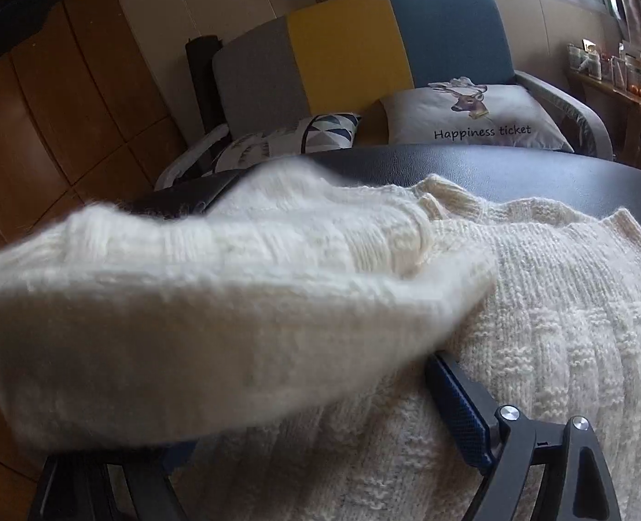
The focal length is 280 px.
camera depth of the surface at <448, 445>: 78 mm
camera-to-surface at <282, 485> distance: 87 mm
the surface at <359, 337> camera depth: 79 mm
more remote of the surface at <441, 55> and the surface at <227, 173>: the surface at <441, 55>
